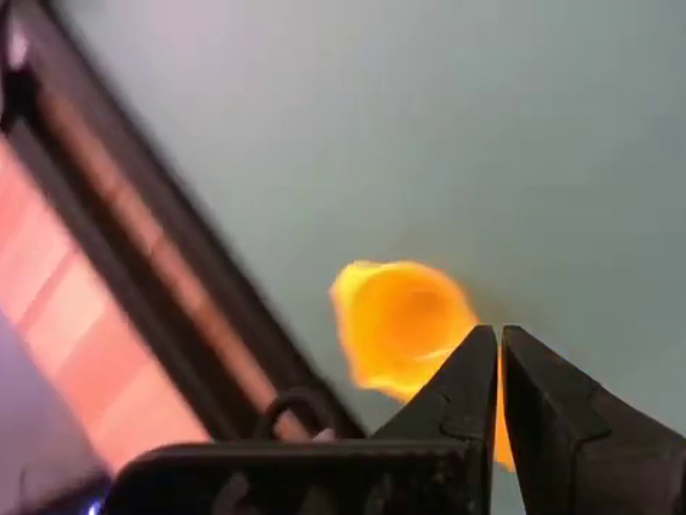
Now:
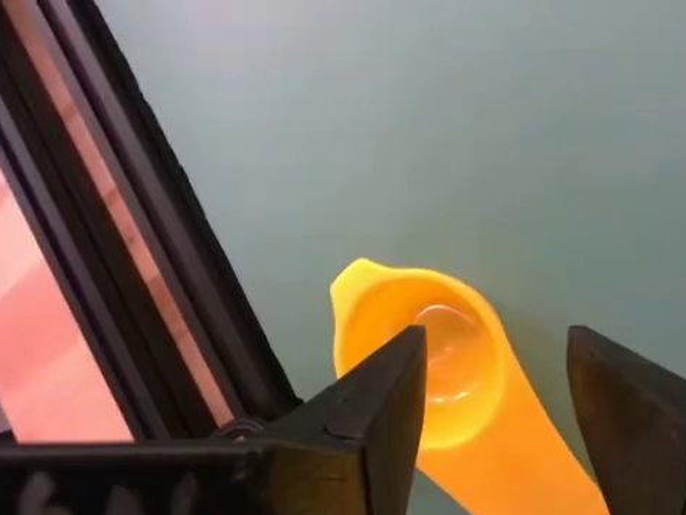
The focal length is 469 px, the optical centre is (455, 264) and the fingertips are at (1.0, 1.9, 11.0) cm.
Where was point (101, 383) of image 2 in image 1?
[170, 394]
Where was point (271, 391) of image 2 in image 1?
[299, 373]
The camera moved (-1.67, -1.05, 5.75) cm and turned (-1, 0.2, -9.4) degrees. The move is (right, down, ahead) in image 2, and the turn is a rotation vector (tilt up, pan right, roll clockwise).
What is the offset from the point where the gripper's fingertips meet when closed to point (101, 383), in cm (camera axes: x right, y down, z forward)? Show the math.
In image 1: (170, 394)
Lens distortion: small
With the camera's turn undone = (170, 394) rotated by (1, -0.2, 9.4) degrees = (152, 337)
Parallax in x = 152 - 101 = 51 px
Pixels from centre = 152 - 455 = -303 px
Depth = (focal length * move right - pixels from centre * move ahead) / parallax = (469 * (-1.67) - (-303) * 5.75) / 51 = (-783.23 - (-1742.25)) / 51 = 959.02 / 51 = 18.8 cm
Right of the camera: about -14.4 cm
Down from the camera: about 4.8 cm
Offset = (right, down, depth) - fingertips = (-14.4, 4.8, 18.8) - (1.0, 1.9, 11.0) = (-15.4, 2.9, 7.8) cm
Is that point where the fingertips would close? no
